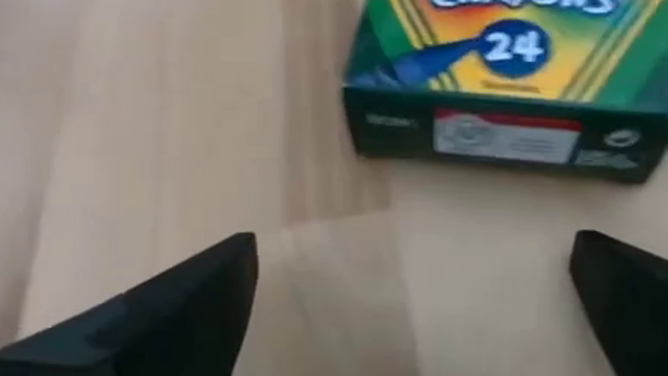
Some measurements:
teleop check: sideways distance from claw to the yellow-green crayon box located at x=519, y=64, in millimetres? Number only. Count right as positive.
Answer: 21
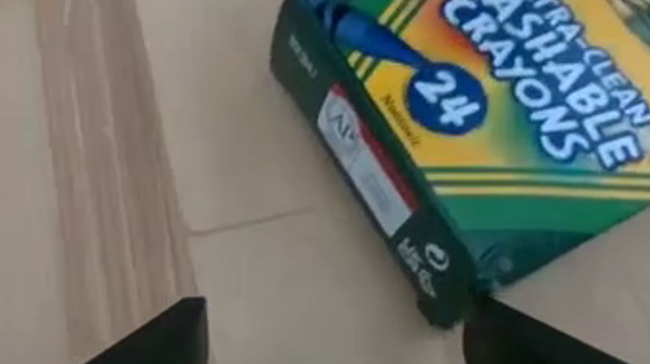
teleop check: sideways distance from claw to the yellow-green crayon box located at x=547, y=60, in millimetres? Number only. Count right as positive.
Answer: 44
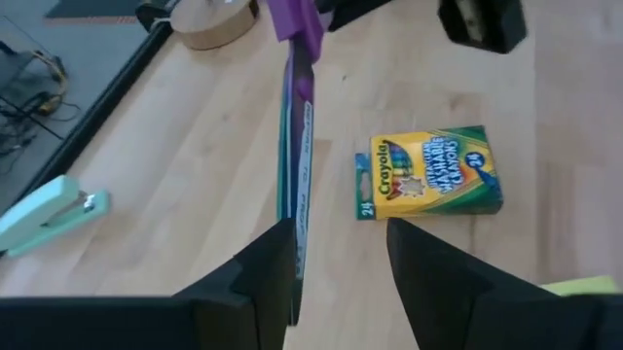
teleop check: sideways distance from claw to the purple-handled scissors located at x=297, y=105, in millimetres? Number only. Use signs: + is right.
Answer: -17
